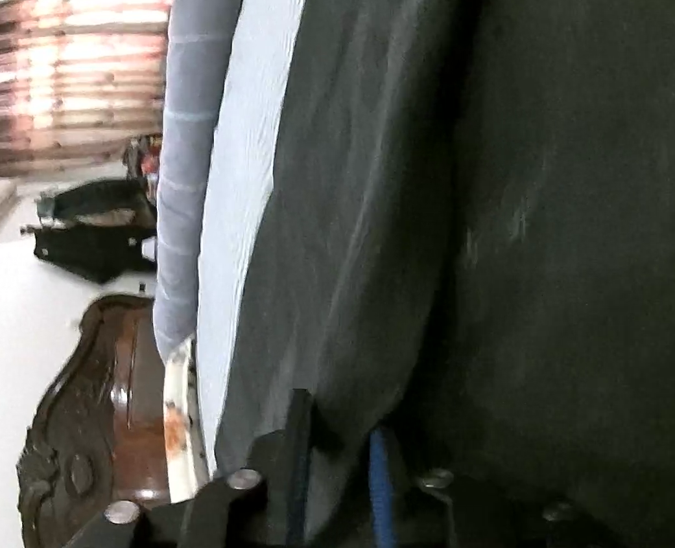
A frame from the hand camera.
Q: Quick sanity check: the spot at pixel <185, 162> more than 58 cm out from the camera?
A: yes
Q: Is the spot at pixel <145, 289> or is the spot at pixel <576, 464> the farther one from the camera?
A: the spot at pixel <145, 289>
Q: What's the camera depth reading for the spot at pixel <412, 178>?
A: 10 cm
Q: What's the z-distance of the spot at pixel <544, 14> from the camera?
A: 7 cm
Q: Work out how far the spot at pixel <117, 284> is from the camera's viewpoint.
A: 222 cm
